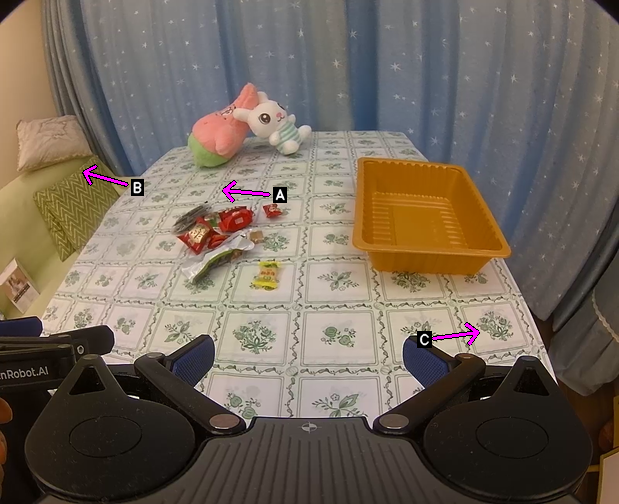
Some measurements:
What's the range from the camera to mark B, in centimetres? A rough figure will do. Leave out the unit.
103
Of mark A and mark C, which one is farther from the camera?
mark A
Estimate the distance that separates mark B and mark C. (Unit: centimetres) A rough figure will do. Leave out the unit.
157
